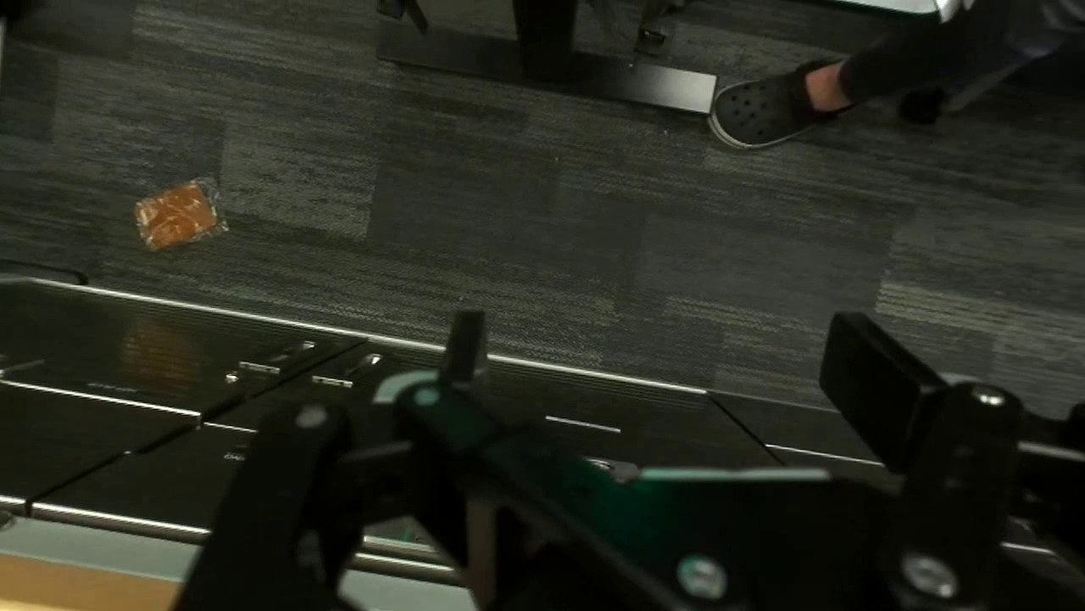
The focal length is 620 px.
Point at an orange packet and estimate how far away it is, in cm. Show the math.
Pixel: (177, 215)
Edges: (138, 228), (216, 203)
Span in the image = sqrt((216 - 138)^2 + (228 - 203)^2) = 82 px
Real span: about 18.0 cm
Distance = focal length * real span / span in the image = 620 * 18.0 / 82 = 136.1 cm
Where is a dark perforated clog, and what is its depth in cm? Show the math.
Pixel: (758, 110)
Edges: (761, 79), (779, 143)
Span in the image = sqrt((779 - 761)^2 + (143 - 79)^2) = 66 px
Real span: about 13.2 cm
Distance = focal length * real span / span in the image = 620 * 13.2 / 66 = 124.0 cm
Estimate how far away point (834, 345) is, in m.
0.158
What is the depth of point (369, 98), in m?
1.330
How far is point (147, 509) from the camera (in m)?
0.398
